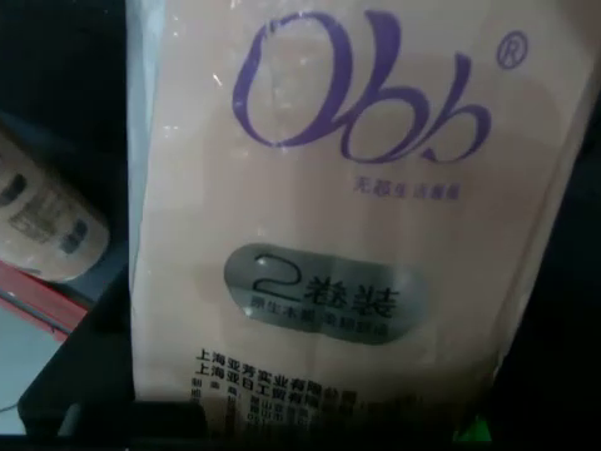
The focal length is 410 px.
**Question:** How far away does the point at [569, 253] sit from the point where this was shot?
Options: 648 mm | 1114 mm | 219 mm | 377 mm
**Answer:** 377 mm

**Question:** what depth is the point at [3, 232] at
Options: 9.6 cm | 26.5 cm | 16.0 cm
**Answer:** 26.5 cm

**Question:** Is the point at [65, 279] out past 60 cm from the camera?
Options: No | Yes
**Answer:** No

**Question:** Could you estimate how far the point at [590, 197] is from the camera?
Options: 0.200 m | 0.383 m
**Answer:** 0.383 m

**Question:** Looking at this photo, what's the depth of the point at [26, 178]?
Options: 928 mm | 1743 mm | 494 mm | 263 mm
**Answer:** 263 mm

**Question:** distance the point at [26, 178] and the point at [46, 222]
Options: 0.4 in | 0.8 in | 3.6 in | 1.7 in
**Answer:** 1.7 in

